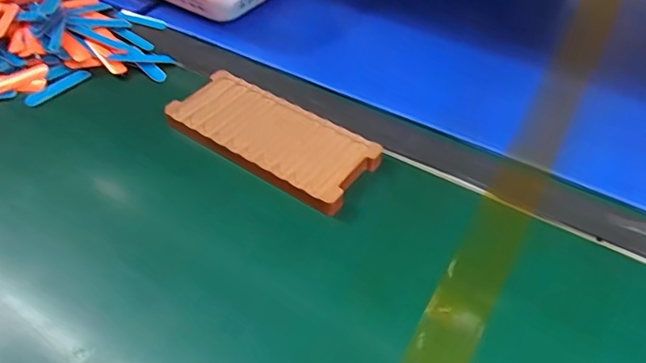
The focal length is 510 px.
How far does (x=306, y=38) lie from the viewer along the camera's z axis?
565 millimetres

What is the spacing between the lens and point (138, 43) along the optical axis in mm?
511

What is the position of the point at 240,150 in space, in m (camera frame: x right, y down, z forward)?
(-0.065, -0.025, 0.405)

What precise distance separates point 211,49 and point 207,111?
0.093 m

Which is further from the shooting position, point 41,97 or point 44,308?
point 44,308

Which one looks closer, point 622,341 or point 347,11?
point 622,341

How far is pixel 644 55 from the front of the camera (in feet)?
1.708

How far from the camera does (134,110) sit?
1.565 feet

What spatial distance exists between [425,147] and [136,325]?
1.242 feet

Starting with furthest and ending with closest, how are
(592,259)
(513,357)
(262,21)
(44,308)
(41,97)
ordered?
(262,21) → (44,308) → (41,97) → (592,259) → (513,357)

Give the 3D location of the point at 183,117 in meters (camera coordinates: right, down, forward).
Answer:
(-0.116, -0.054, 0.428)

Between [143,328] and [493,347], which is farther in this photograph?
[143,328]

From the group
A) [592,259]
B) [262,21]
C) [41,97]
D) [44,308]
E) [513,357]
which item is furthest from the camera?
[262,21]

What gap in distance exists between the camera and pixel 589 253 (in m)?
0.356

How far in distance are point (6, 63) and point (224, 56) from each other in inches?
7.78

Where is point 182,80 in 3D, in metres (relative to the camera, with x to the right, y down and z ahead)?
(-0.136, -0.098, 0.496)

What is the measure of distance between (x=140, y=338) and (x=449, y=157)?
1.336 feet

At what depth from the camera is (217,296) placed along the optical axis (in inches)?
24.16

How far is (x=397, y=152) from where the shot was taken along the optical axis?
41.1 cm

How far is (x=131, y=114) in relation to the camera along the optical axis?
1.561ft

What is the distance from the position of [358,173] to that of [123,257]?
0.879 ft

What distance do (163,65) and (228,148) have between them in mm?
155

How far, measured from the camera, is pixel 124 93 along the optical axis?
1.554 ft
